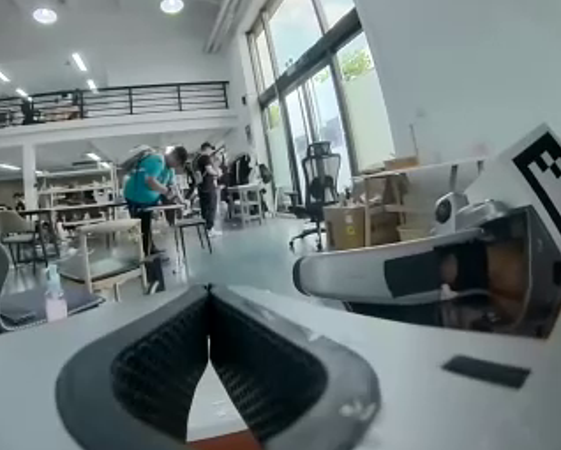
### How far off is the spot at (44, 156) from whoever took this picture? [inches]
Around 173.9 in.

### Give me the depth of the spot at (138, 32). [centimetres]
Maybe 446.7 cm.

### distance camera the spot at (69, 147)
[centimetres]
About 455.5 cm.

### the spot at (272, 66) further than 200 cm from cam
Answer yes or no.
Yes

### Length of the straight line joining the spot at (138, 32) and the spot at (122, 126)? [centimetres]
239.5 cm or so.

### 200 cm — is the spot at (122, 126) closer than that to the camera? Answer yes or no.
No

